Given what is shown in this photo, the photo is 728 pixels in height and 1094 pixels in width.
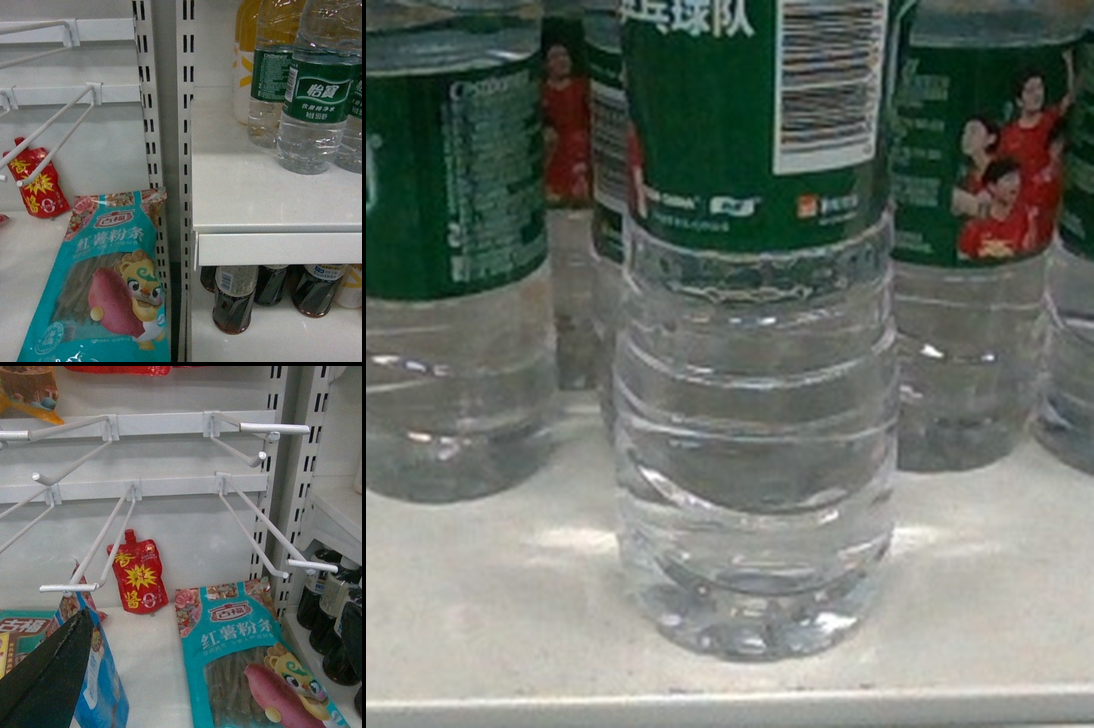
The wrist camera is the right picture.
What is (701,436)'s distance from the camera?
10.15 inches

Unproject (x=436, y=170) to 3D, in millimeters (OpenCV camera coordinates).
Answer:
(-68, -44, 289)

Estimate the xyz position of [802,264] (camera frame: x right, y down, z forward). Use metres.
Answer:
(0.013, -0.018, 0.231)

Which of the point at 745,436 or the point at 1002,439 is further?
the point at 1002,439

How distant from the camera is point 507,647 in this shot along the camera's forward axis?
277 millimetres

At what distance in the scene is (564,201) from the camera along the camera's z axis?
0.352m

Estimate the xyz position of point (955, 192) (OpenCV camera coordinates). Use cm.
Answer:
(5.5, -4.1, 31.2)

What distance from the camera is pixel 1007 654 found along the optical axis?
0.281m

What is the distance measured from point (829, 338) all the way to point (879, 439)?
0.038 metres

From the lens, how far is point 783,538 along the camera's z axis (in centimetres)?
26.9

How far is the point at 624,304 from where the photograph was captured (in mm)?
259

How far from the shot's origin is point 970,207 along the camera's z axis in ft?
1.030

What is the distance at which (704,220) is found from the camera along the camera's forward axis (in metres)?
0.225

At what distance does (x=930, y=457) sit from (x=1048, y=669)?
86mm

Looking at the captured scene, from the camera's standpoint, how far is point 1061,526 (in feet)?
1.082

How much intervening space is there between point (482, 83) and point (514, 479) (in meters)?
0.109

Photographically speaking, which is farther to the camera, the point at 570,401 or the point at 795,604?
the point at 570,401

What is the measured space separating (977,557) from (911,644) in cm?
4.2

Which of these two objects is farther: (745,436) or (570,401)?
(570,401)

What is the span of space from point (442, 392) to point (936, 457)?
136 mm

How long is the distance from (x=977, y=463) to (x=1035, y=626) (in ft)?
0.232
